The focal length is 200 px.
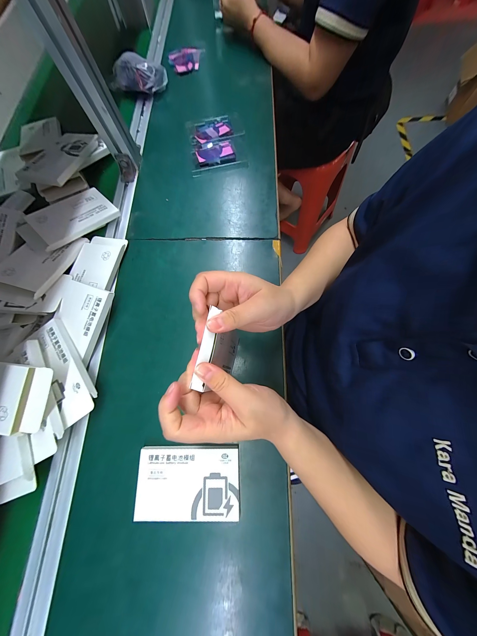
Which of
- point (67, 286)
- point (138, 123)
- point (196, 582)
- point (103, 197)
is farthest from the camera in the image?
point (138, 123)

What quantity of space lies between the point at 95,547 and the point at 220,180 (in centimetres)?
62.8

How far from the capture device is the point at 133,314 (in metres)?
0.350

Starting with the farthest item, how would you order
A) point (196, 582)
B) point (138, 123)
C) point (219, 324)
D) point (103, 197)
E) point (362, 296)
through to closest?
point (138, 123) > point (103, 197) > point (196, 582) > point (362, 296) > point (219, 324)

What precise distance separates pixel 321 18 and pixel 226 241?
20.63 inches

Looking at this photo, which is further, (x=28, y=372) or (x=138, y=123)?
(x=138, y=123)

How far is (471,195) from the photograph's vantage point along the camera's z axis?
5.98 inches

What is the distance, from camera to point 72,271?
1.199ft

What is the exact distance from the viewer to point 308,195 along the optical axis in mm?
900

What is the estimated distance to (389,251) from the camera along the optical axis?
210 mm

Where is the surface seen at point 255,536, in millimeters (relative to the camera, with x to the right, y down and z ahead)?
(22, 284, 266)

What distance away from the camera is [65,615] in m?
0.249

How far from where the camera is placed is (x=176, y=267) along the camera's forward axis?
380 mm

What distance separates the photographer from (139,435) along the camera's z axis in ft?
1.002

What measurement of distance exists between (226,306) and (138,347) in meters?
0.194

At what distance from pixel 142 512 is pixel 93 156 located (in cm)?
62.7

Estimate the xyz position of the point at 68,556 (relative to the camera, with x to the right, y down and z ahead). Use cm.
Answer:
(-21.8, 30.6, 26.2)

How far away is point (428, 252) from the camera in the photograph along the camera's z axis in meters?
0.175

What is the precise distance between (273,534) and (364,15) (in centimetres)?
91.7

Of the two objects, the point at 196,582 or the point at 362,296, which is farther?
the point at 196,582

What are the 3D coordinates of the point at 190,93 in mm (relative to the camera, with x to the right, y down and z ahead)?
(-125, -589, 538)

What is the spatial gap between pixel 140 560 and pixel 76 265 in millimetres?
451

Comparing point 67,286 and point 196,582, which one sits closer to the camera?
point 196,582
